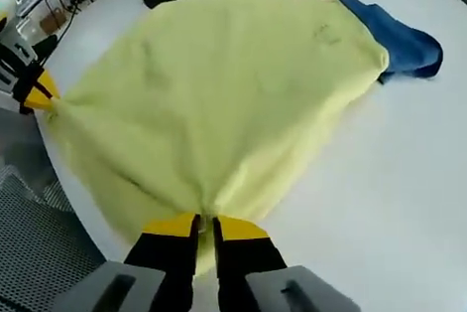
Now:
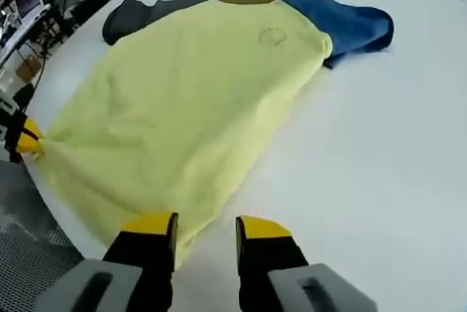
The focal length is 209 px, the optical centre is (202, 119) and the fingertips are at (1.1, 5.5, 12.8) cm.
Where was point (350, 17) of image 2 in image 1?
[404, 36]
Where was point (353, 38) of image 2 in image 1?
[406, 58]
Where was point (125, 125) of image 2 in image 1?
[160, 100]
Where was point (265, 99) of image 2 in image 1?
[319, 103]
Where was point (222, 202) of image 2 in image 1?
[264, 214]
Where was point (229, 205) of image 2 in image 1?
[267, 216]
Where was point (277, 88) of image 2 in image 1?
[331, 93]
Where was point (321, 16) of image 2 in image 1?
[378, 27]
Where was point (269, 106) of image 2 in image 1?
[322, 111]
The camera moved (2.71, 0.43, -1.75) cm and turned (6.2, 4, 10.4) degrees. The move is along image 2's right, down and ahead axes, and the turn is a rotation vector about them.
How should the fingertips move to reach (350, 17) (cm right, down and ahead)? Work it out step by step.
Same point in image 1: (404, 36)
Lens distortion: too large to triangulate
Depth by eye ~ 18.3 cm
Right of the camera ~ 17.8 cm
Down from the camera ~ -12.2 cm
From the fingertips = (right, down, depth) - fingertips = (17.8, -12.2, 18.3) - (1.1, 5.5, 12.8) = (16.7, -17.7, 5.5) cm
If I closed now, would that point be between the fingertips? no
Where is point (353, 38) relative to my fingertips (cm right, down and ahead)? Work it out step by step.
Same point in image 1: (406, 58)
Lens distortion: too large to triangulate
Depth by eye ~ 17.0 cm
Right of the camera ~ 16.3 cm
Down from the camera ~ -8.7 cm
From the fingertips = (right, down, depth) - fingertips = (16.3, -8.7, 17.0) - (1.1, 5.5, 12.8) = (15.2, -14.2, 4.2) cm
If I closed now, would that point be between the fingertips? no
